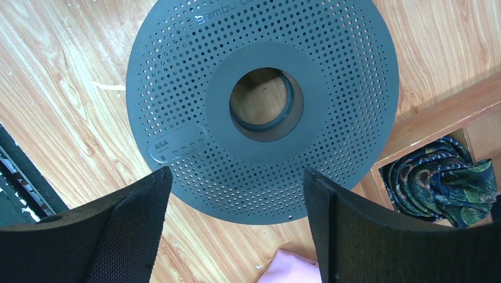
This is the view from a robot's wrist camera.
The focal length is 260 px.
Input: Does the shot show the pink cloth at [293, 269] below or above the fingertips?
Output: The pink cloth at [293, 269] appears below the fingertips in the shot.
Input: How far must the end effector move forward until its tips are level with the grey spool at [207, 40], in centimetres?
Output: Along the gripper's pointing direction, the grey spool at [207, 40] lies ahead of the fingertips by 7.8 centimetres.
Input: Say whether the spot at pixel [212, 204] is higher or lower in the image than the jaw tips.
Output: In the image, the spot at pixel [212, 204] appears lower than the jaw tips.
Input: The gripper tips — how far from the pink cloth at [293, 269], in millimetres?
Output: Measured from the fingertips, the pink cloth at [293, 269] is 191 millimetres away.
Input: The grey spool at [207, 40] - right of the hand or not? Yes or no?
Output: no
